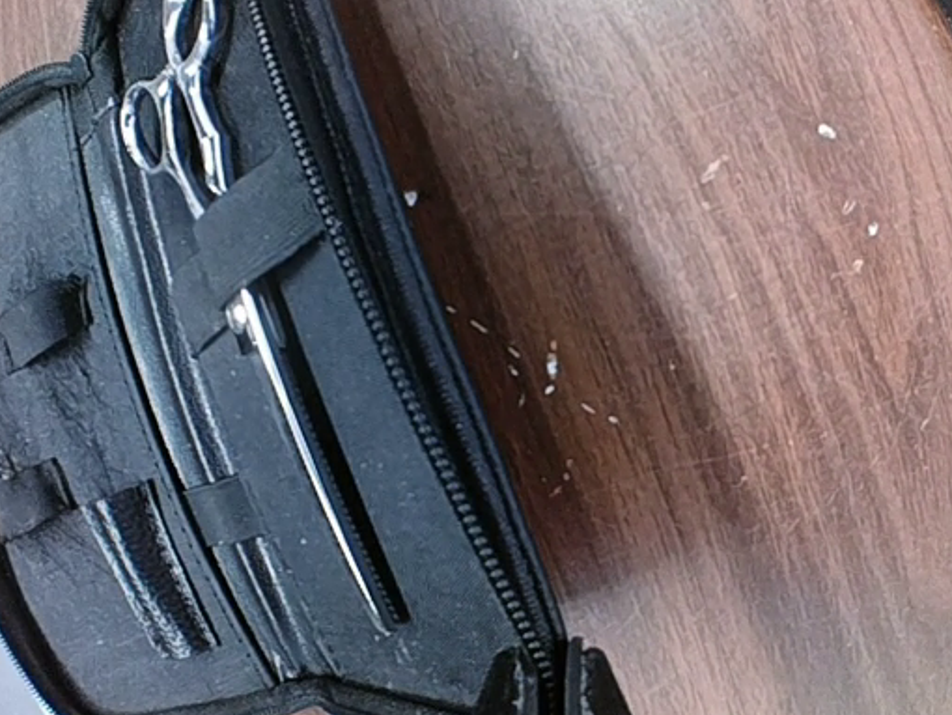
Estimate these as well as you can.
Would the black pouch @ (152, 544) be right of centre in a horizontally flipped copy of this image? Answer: yes
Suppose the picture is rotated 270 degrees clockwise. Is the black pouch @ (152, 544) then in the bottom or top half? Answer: bottom
